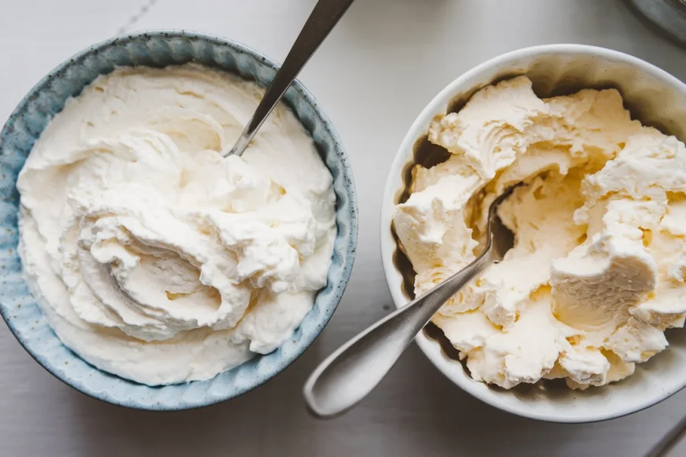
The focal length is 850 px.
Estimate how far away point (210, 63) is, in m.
0.362
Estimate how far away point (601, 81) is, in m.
0.361
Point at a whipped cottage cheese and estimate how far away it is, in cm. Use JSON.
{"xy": [173, 223], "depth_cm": 33.2}
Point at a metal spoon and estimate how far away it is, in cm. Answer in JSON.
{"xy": [394, 333], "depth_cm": 31.4}
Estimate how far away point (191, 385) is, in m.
0.350
